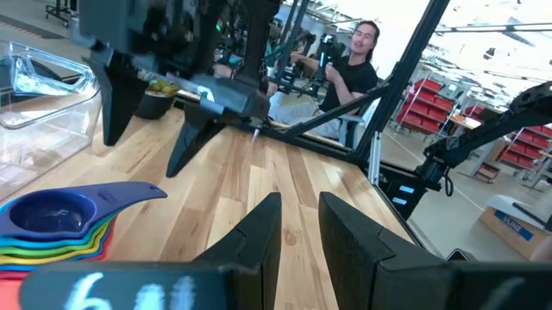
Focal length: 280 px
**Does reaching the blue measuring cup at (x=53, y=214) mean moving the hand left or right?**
left

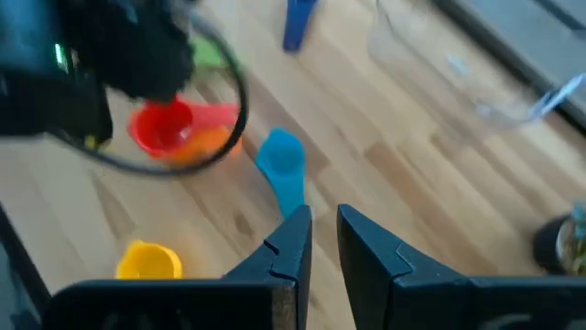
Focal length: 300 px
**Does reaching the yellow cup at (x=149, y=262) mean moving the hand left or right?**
left

